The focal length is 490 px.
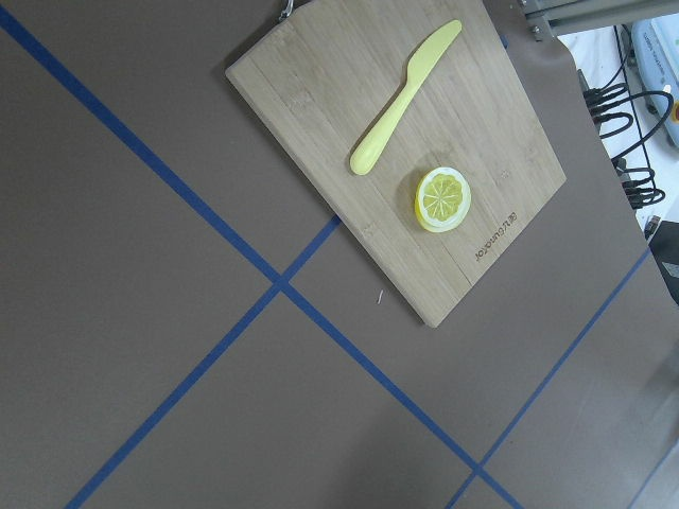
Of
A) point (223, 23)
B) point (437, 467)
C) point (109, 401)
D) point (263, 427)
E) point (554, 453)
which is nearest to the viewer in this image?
point (223, 23)

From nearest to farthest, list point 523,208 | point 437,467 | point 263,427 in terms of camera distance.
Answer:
point 263,427, point 523,208, point 437,467

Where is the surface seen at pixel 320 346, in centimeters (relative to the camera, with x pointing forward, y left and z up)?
(48.9, 1.9, -8.8)

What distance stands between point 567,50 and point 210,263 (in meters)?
0.45

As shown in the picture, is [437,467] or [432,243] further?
[437,467]

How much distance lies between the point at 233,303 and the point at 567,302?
1.468 ft

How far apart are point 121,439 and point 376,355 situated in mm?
252

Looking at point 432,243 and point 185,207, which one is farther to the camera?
point 432,243

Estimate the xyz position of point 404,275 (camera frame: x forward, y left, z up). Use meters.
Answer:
(0.500, -0.066, -0.018)

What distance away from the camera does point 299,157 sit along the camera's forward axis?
1.373 feet

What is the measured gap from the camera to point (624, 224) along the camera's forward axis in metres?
0.67

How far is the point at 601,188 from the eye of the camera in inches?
24.78

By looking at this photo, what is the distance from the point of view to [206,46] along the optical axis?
379mm

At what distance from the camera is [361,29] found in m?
0.42

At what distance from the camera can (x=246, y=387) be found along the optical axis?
1.515 feet

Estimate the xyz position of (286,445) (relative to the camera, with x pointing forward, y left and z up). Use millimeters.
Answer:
(497, 53, -190)

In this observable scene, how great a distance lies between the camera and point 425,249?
0.50 meters

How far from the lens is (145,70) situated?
36.4 centimetres

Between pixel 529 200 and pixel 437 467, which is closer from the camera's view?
pixel 529 200

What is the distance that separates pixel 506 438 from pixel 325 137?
0.48 m

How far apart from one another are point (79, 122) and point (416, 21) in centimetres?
29.3

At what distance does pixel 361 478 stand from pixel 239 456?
0.15m

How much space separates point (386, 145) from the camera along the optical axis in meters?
0.46
